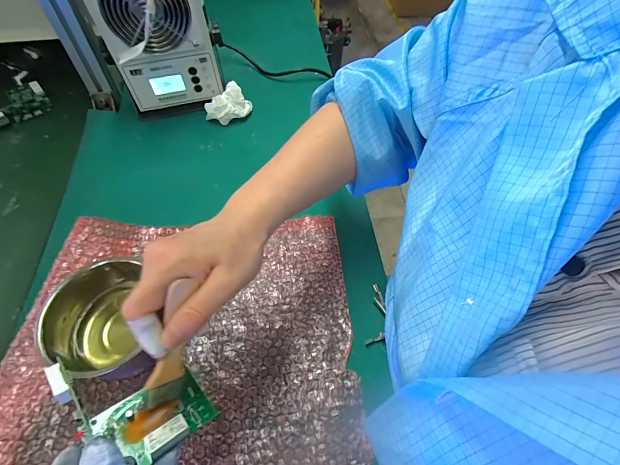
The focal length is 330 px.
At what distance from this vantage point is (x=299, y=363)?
0.373m

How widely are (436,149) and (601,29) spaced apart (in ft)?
0.358

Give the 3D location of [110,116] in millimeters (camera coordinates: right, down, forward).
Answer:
(-354, -207, 596)

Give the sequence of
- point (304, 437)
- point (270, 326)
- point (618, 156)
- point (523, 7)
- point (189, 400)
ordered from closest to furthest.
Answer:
point (618, 156) < point (523, 7) < point (189, 400) < point (304, 437) < point (270, 326)

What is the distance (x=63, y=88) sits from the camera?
26.32 inches

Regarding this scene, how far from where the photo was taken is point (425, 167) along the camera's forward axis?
0.256 metres

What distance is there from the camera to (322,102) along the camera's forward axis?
1.157ft

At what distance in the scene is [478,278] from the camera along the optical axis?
6.87 inches

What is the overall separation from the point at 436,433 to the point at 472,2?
255 mm

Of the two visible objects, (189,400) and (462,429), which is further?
(189,400)

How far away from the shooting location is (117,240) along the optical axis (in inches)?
17.44

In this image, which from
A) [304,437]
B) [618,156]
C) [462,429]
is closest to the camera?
[618,156]

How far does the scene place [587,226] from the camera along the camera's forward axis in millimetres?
140

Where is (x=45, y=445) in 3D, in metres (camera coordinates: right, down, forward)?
(-0.261, 0.210, 0.329)

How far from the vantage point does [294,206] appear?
0.948ft

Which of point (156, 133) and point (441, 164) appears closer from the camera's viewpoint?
point (441, 164)

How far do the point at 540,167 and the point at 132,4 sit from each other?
20.94 inches

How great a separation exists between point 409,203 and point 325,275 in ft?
0.643

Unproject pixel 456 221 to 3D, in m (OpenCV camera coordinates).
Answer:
(0.089, -0.007, 0.203)

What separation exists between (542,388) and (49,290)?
0.472m

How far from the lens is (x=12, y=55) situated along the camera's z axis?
67.5 cm

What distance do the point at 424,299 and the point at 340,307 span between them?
209mm
